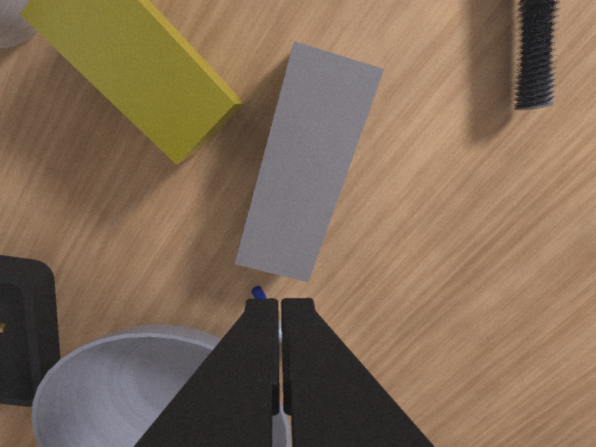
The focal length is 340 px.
Q1. Please report the distance between the lens and the block located at (305, 159). Report lengths in mm.
A1. 189 millimeters

Q2. I need to know if the spot at pixel (54, 274) is closer than 500 millimeters to the camera. Answer yes or no.
A2. Yes

Q3. The bowl located at (122, 386) vs the spot at pixel (37, 437), which is nearer the lens?
A3. The spot at pixel (37, 437)

Q4. Distance of the spot at pixel (470, 172) from the lens, in mm?
A4. 242 millimeters

Q5. How far are the block located at (305, 159) and the bowl located at (122, 386) from each other, in mm?
A5. 252 millimeters

Q6. Along the viewing direction, how far away is the spot at pixel (253, 225), in mm?
A6. 200 millimeters

